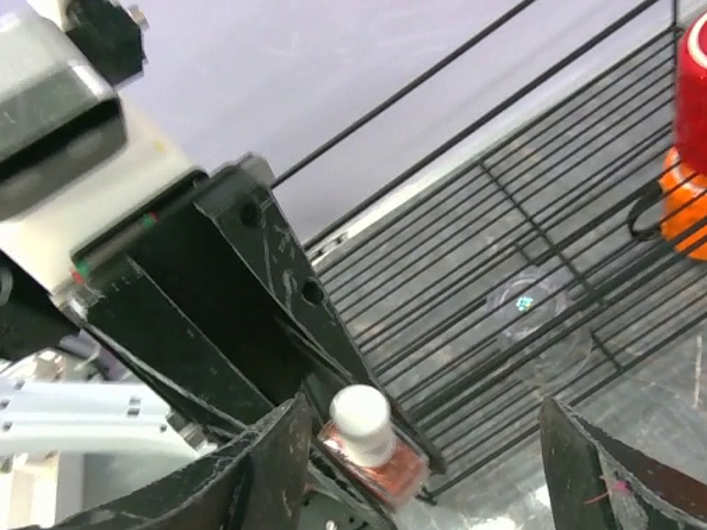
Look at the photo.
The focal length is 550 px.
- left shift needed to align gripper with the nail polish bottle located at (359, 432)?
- Yes.
